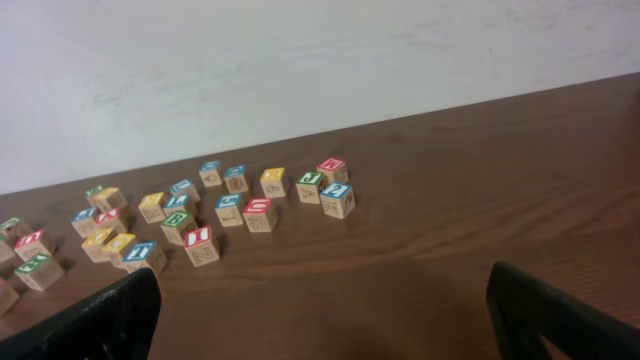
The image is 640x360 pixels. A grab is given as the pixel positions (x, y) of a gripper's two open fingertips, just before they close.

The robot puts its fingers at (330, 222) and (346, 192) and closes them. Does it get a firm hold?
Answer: Yes

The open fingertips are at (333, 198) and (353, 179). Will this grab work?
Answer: No

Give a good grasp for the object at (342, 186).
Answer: [[307, 209], [372, 202]]

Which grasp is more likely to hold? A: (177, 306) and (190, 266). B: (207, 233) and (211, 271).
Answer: B

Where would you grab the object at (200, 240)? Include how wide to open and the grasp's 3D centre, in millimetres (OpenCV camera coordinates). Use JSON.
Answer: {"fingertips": [[184, 261], [228, 243]], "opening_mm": 52, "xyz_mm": [-126, 85, 372]}

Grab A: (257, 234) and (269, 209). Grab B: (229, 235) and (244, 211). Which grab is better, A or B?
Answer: A

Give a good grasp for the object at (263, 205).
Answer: [[249, 236], [280, 209]]

